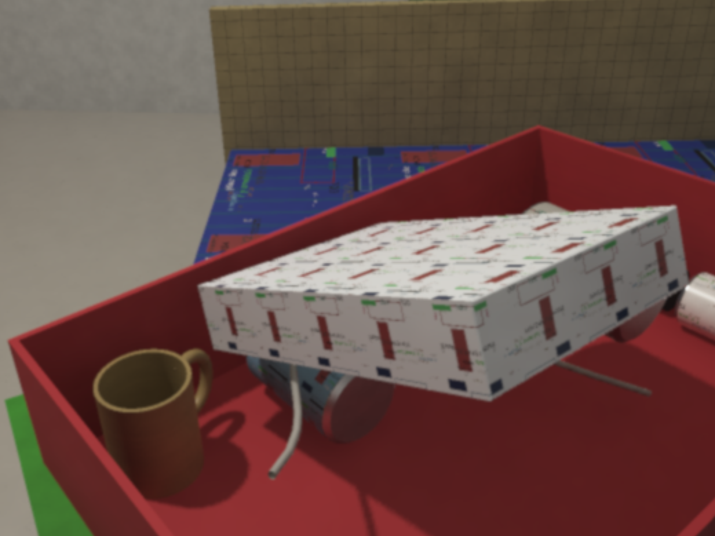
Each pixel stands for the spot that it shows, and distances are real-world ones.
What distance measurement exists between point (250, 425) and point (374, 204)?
0.238 meters

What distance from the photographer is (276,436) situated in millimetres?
629

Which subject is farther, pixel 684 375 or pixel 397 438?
pixel 684 375

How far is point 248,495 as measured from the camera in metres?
0.577

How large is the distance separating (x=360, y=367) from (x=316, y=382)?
0.452 ft

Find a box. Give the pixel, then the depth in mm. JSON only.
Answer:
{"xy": [452, 296], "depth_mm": 391}

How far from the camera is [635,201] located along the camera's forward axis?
0.814m

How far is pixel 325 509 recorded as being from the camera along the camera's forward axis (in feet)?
1.858

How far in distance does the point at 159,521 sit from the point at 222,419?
23.6 cm

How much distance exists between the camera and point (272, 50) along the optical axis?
106.5 cm

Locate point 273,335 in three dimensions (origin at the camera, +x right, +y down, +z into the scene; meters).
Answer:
(-0.057, 0.046, 0.527)

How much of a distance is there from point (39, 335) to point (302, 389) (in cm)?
19.8

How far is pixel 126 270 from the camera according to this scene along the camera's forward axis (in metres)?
2.436

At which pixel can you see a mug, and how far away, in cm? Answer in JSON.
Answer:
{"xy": [160, 430], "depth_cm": 54.4}

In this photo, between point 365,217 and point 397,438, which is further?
point 365,217

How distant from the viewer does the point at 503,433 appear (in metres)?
0.631

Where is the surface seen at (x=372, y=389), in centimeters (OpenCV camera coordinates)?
(1.1, 9.3, 60.6)

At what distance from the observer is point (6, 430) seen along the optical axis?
5.993 ft

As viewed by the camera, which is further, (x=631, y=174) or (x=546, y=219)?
(x=631, y=174)
